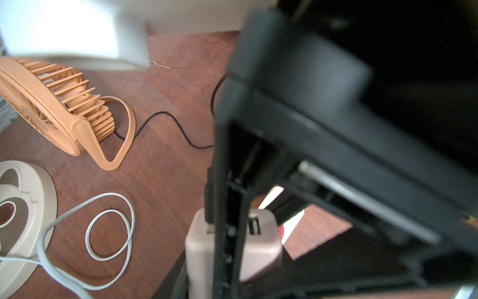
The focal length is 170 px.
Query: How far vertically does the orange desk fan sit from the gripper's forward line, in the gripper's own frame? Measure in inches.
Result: Approximately 2.5 in up.
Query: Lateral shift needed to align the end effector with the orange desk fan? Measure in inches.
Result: About 8.3 in left.
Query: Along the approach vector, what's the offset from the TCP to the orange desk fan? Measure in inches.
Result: 5.3 in ahead.
